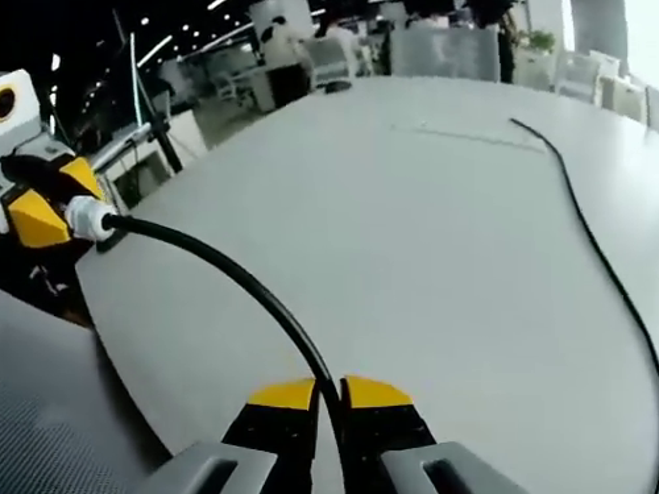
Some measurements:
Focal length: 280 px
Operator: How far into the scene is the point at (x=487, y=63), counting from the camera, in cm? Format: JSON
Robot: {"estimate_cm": 76.0}
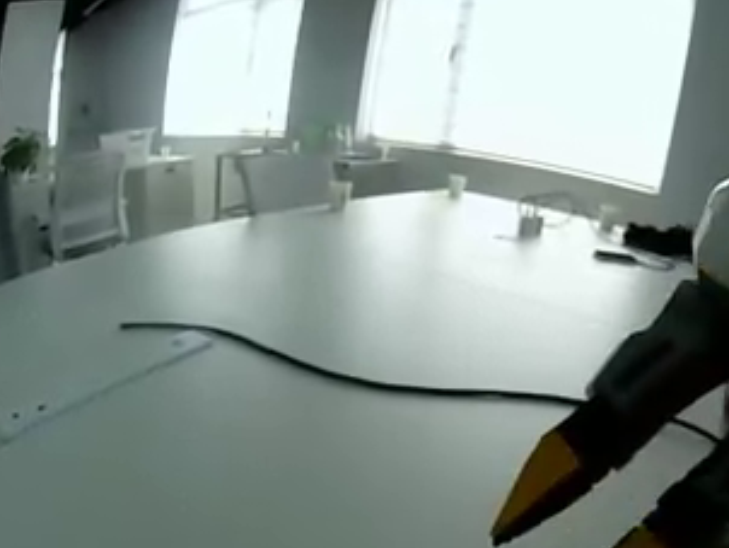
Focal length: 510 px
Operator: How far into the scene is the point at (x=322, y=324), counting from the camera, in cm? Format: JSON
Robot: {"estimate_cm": 70.0}
